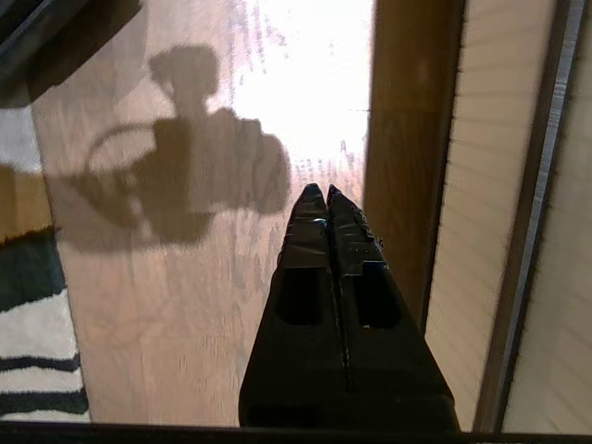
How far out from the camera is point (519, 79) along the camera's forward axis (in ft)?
0.866

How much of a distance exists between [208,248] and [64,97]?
0.773 feet

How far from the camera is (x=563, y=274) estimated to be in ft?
0.740

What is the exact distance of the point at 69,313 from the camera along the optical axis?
512 millimetres

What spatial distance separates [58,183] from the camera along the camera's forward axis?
18.19 inches

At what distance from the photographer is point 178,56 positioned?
442 millimetres

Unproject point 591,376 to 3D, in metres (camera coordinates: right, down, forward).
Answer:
(0.152, 0.079, 0.206)

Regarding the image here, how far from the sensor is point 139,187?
475 millimetres

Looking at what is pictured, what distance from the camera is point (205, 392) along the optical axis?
0.573 m

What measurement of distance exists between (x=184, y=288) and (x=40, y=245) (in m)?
0.181

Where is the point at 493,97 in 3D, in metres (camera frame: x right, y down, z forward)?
(0.146, -0.092, 0.298)

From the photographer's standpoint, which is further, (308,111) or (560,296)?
(308,111)

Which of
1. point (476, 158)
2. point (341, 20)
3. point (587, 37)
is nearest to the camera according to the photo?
point (587, 37)

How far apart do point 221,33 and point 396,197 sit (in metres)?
0.287

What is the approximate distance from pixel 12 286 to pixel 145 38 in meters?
0.346

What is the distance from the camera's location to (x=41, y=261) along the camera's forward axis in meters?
0.487

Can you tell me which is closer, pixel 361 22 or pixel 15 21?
pixel 15 21

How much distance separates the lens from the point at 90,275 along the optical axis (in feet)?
1.637

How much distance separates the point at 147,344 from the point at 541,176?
49.7 cm

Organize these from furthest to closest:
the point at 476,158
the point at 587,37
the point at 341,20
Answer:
the point at 341,20 > the point at 476,158 > the point at 587,37

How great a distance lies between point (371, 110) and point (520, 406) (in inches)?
13.45

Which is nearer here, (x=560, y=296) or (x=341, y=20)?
(x=560, y=296)

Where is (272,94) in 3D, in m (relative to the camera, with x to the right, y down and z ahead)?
(-0.027, -0.148, 0.465)
